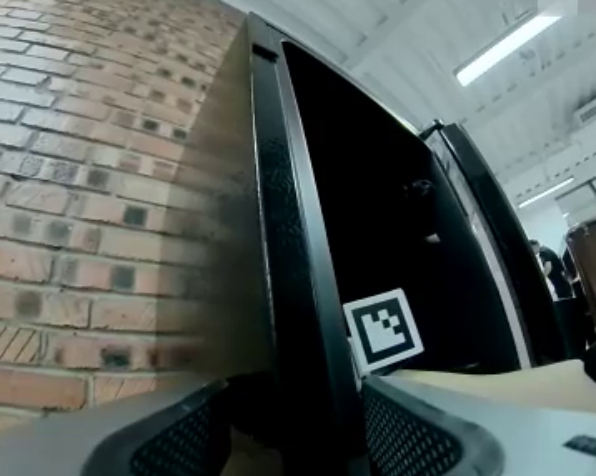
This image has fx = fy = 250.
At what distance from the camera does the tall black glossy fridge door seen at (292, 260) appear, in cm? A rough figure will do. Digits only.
9
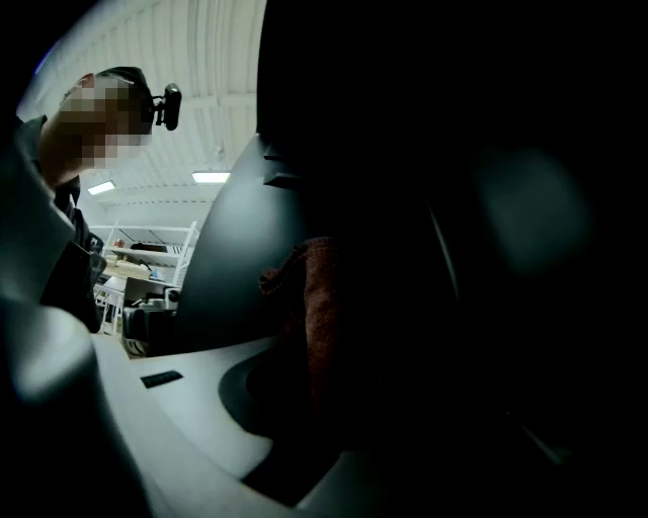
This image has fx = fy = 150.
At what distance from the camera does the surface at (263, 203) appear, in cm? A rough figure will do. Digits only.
16
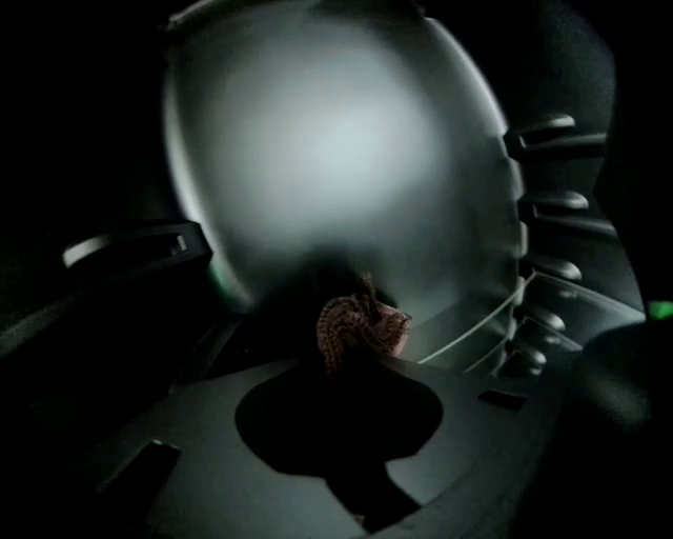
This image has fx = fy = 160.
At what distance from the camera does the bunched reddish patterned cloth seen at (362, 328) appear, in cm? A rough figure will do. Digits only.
10
